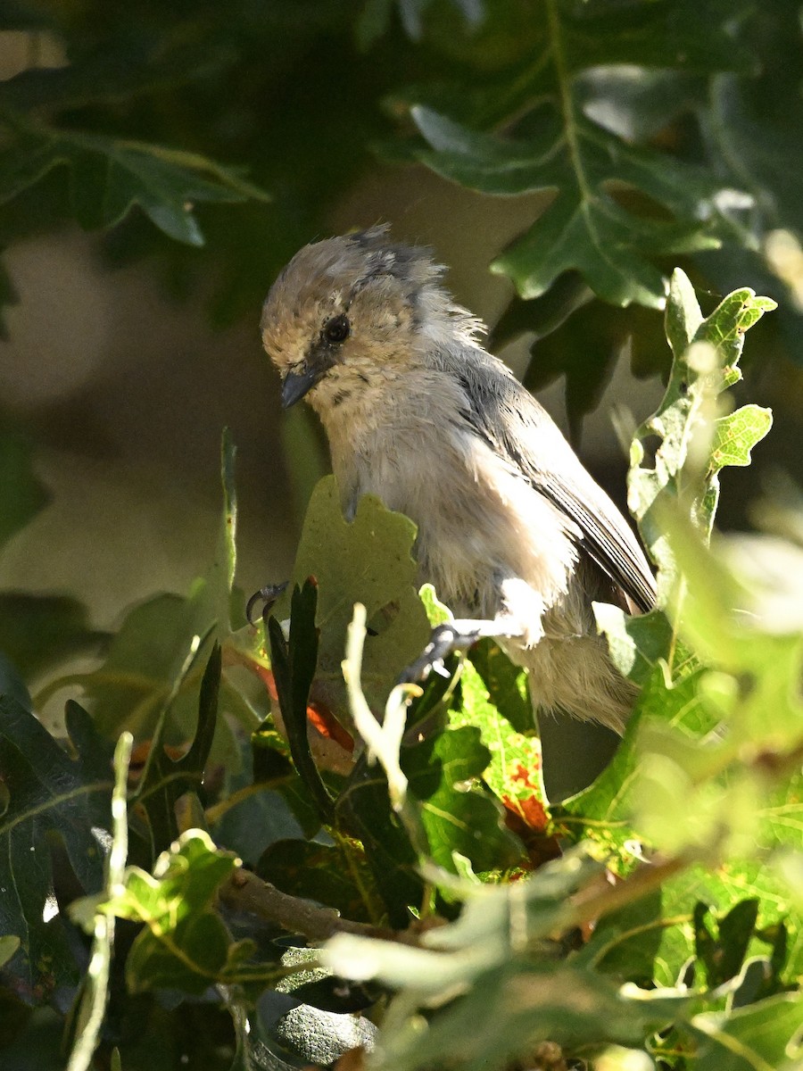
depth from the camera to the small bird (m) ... 0.27
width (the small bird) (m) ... 0.03
